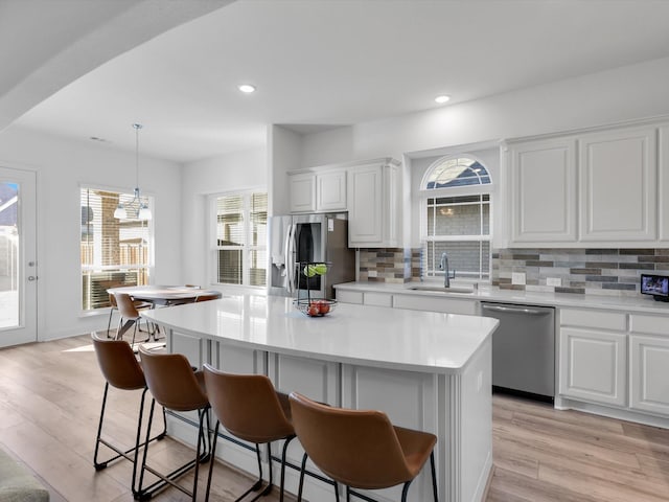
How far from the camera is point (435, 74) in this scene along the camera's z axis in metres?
3.30

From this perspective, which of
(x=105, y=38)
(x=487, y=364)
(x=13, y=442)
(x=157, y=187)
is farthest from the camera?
(x=157, y=187)

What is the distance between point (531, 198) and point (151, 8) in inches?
125

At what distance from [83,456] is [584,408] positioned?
3.67 meters

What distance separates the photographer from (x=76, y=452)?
241 cm

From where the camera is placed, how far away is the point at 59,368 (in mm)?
3963

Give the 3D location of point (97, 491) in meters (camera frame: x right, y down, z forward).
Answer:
(-1.30, 1.32, 2.04)

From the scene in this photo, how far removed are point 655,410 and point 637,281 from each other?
1.03 metres

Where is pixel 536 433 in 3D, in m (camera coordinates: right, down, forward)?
(1.44, 1.30, 2.63)

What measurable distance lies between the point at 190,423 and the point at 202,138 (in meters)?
4.03

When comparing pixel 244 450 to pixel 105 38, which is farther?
pixel 244 450

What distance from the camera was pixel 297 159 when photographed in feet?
16.4

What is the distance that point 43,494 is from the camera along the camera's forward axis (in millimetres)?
1200

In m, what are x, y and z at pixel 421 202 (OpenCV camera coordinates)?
(1.05, -0.59, 4.45)

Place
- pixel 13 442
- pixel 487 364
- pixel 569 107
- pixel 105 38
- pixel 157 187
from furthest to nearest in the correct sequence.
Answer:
pixel 157 187 → pixel 569 107 → pixel 13 442 → pixel 487 364 → pixel 105 38

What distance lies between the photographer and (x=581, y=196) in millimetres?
3094

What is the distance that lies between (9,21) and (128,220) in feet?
16.2

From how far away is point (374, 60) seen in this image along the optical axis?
3.04 metres

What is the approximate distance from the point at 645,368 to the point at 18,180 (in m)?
6.95

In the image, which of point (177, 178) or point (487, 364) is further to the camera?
point (177, 178)

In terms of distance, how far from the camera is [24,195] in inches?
192

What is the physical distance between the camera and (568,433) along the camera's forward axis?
2.63 m

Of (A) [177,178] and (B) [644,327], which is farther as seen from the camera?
(A) [177,178]
